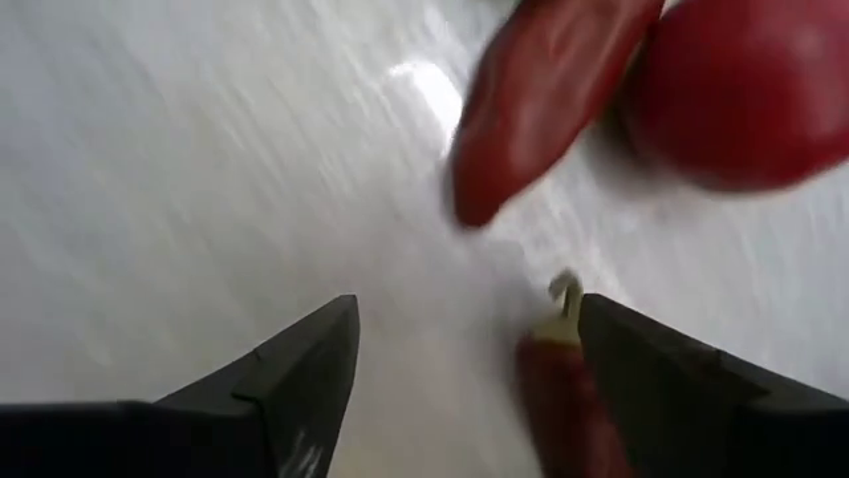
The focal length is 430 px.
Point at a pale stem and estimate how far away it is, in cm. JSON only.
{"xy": [567, 324], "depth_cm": 14.7}
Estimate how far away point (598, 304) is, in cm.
9.7
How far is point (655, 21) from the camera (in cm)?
13.3
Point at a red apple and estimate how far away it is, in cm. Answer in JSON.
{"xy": [743, 80], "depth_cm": 11.8}
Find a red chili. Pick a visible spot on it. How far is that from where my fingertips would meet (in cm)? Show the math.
Where the fingertips would meet: pixel (473, 315), depth: about 10.9 cm
Red chili: pixel (544, 92), depth: about 12.7 cm
Forward = object depth - fingertip depth = 12.7 - 10.9 = 1.8 cm
Right of the fingertips: about 2.3 cm
Down from the fingertips: about -6.3 cm
Total distance = sqrt(forward^2 + right^2 + down^2) = sqrt(1.8^2 + 2.3^2 + (-6.3)^2) = 6.9 cm
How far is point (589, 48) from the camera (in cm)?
12.3
